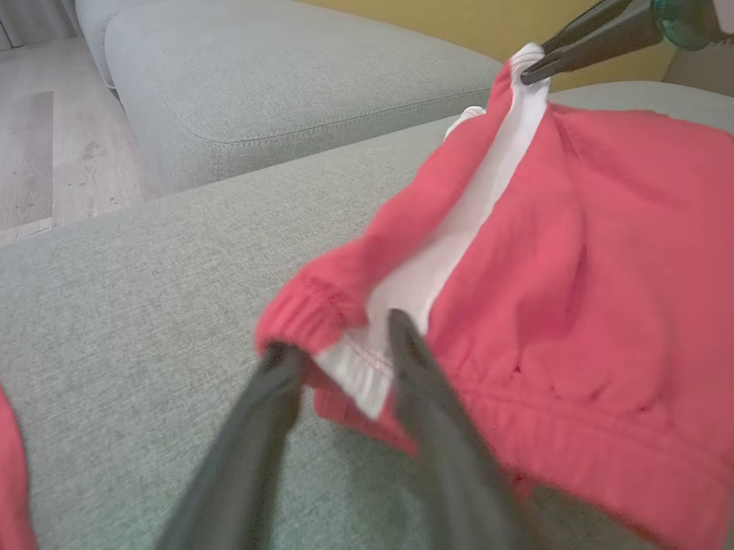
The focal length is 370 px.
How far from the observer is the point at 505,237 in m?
0.172

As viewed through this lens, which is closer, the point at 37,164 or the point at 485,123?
the point at 485,123

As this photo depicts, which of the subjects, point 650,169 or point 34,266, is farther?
point 650,169

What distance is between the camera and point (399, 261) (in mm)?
157

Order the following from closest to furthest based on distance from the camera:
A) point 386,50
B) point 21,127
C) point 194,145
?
point 194,145 < point 386,50 < point 21,127

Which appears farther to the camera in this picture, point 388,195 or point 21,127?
point 21,127

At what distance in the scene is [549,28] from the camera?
0.619m

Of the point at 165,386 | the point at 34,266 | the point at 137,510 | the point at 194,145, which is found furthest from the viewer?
the point at 194,145

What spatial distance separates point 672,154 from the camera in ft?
0.715

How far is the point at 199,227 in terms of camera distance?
21.3 cm

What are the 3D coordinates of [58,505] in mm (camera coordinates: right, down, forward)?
(-89, 67, 97)

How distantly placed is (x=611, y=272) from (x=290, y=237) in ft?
0.487

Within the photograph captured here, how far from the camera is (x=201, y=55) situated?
579 millimetres

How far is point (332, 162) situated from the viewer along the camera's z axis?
285mm

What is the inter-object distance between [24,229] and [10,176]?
36.2 cm

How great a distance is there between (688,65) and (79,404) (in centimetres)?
102.1

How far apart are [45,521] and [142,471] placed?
2.8 cm

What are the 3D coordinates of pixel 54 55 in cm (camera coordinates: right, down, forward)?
(-185.6, -131.8, 209.7)

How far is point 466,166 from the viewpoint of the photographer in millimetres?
212

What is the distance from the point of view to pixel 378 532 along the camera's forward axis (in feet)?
0.318

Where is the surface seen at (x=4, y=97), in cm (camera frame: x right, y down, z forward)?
(-161.7, -80.1, 154.1)

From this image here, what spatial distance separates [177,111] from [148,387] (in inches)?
18.00

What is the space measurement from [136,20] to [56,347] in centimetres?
107.9
